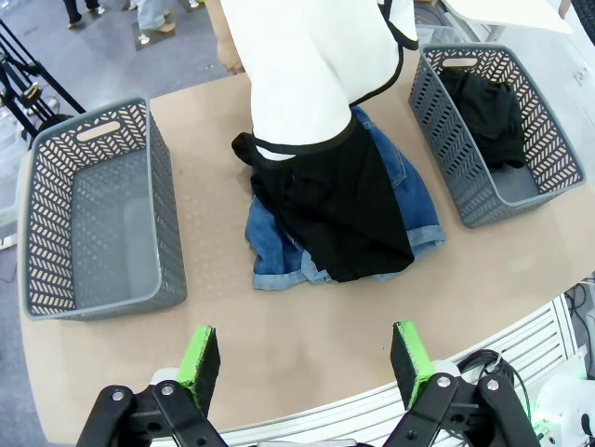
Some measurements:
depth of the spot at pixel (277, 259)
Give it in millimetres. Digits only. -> 454
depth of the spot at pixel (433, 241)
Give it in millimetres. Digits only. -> 475
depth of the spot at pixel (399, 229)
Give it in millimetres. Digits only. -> 437
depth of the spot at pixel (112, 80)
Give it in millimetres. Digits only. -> 1736
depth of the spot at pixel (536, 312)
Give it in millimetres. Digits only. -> 591
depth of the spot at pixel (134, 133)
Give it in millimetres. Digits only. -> 505
